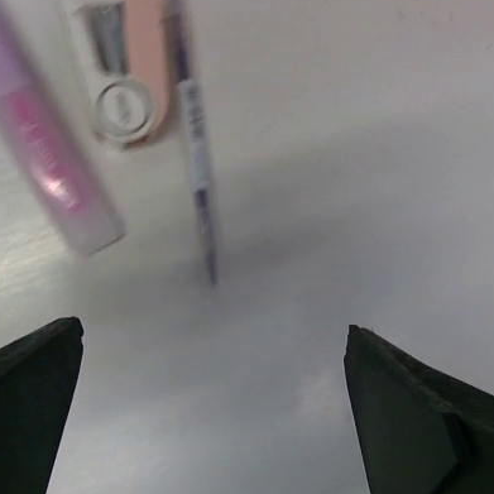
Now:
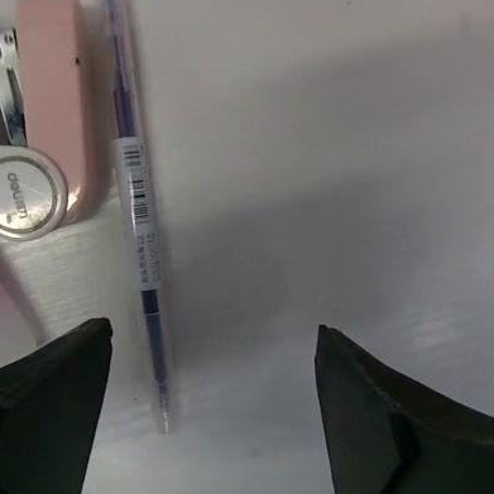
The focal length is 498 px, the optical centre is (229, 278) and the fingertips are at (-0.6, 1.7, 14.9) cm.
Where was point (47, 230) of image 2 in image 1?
[141, 135]
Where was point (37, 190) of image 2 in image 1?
[135, 106]
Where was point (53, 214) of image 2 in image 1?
[146, 123]
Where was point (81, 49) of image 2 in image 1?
[162, 17]
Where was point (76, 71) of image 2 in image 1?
[160, 28]
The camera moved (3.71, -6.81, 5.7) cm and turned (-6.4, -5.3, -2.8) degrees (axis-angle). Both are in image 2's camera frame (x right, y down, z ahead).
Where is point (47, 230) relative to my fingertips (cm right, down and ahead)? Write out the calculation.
Match in image 1: (141, 135)
Lens distortion: small
Corrected for the turn = (141, 135) rotated by (6.4, 5.3, 2.8) degrees = (194, 71)
Parallax in y = 71 − 230 = -159 px
Pixels from centre = 71 − 278 = -207 px
Depth = (focal length × move down − pixels from centre × move ahead) ÷ parallax = (498 × (-6.81) − (-207) × 5.7) ÷ (-159) = (-3391.38 − (-1179.9)) ÷ (-159) = -2211.48 ÷ (-159) = 13.9 cm
Right of the camera = (x − centre x) × depth ÷ focal length = (47 − 229) × 13.9 ÷ 498 = -5.1 cm
Down from the camera = (y − centre y) × depth ÷ focal length = (230 − 278) × 13.9 ÷ 498 = -1.3 cm
Offset = (right, down, depth) − fingertips = (-5.1, -1.3, 13.9) − (-0.6, 1.7, 14.9) = (-4.5, -3.0, -1.0) cm
Is that point where the fingertips would close? no
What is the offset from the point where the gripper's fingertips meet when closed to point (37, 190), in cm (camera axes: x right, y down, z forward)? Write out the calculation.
Match in image 1: (135, 106)
Lens distortion: small
Corrected for the turn = (135, 106) rotated by (6.4, 5.3, 2.8) degrees = (189, 40)
Parallax in x = 189 − 37 = 152 px
Pixels from centre = 189 − 229 = -40 px
Depth = (focal length × move right − pixels from centre × move ahead) ÷ parallax = (498 × 3.71 − (-40) × 5.7) ÷ 152 = (1847.58 − (-228)) ÷ 152 = 2075.58 ÷ 152 = 13.7 cm
Right of the camera = (x − centre x) × depth ÷ focal length = (37 − 229) × 13.7 ÷ 498 = -5.3 cm
Down from the camera = (y − centre y) × depth ÷ focal length = (190 − 278) × 13.7 ÷ 498 = -2.4 cm
Offset = (right, down, depth) − fingertips = (-5.3, -2.4, 13.7) − (-0.6, 1.7, 14.9) = (-4.7, -4.1, -1.2) cm
Is that point where the fingertips would close? no
